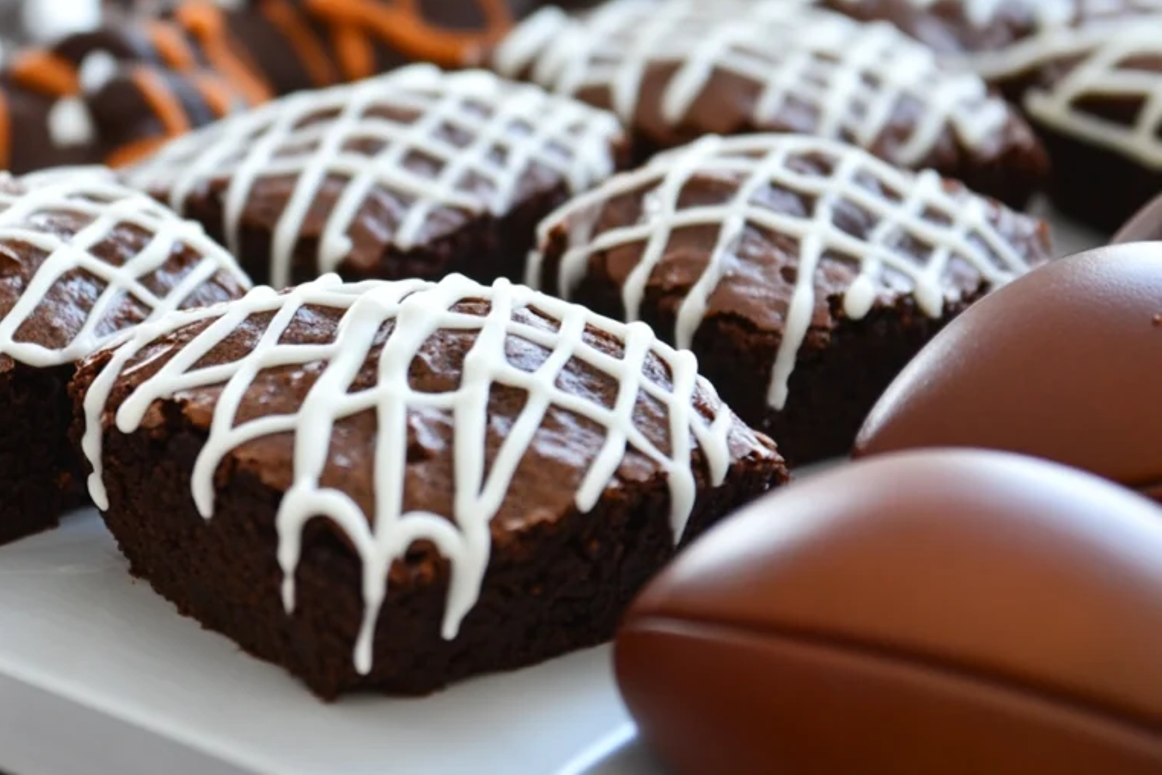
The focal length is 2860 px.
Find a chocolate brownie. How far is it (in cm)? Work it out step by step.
Position in the image: (409, 470)
Edge pixels: (92, 464), (784, 476)
Size in the image = sqrt((784 - 92)^2 + (476 - 464)^2) = 692 px
Real size: about 7.2 cm
Distance from the camera = focal length * real size / size in the image = 2860 * 7.2 / 692 = 29.8 cm
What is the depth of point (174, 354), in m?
0.309
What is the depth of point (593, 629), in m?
0.301
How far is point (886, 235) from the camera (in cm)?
34.9
